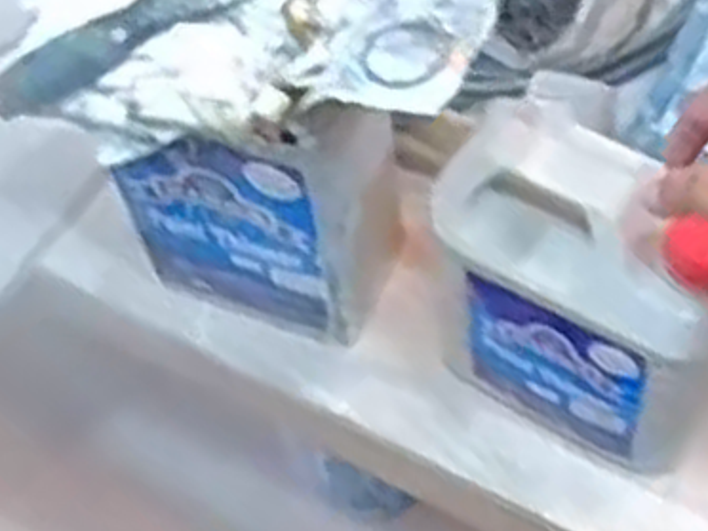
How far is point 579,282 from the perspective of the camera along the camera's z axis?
2.515 ft

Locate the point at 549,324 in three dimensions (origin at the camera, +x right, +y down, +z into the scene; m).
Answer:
(0.112, 0.034, 0.804)

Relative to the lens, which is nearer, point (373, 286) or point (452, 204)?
point (452, 204)

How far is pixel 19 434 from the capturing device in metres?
1.666

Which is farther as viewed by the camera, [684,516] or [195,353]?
[195,353]

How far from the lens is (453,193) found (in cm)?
78.9

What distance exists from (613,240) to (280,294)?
271mm

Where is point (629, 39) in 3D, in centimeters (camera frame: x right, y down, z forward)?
(21.8, -17.9, 109.5)

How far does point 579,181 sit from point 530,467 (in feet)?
0.804

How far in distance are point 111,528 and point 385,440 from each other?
2.383ft

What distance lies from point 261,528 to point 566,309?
86.2 cm

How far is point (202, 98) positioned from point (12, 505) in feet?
3.245

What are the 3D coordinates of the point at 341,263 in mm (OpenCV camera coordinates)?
(-8, -1, 896)

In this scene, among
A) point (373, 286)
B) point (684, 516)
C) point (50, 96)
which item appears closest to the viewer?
point (50, 96)

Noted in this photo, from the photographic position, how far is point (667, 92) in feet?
3.087

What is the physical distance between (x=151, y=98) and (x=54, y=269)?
280 mm

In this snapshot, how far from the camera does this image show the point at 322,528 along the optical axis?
5.073 feet

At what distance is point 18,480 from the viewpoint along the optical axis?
5.416 ft

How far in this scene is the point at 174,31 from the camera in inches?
30.88

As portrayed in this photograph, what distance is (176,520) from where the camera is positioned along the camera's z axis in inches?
62.68

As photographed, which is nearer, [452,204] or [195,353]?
[452,204]

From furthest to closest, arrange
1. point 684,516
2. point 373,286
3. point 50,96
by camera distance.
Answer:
1. point 373,286
2. point 684,516
3. point 50,96

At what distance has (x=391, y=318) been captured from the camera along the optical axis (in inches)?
39.69
